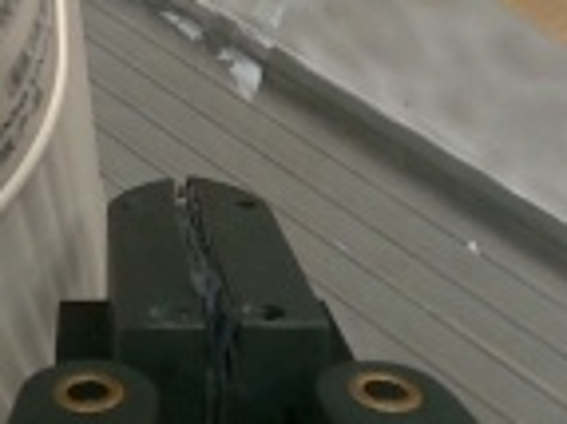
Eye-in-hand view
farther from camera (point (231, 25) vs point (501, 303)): Point (231, 25)
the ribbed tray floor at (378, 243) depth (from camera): 21.1cm
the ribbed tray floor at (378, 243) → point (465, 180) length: 2.8cm
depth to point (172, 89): 22.7cm
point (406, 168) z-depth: 22.1cm
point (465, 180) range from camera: 22.1cm
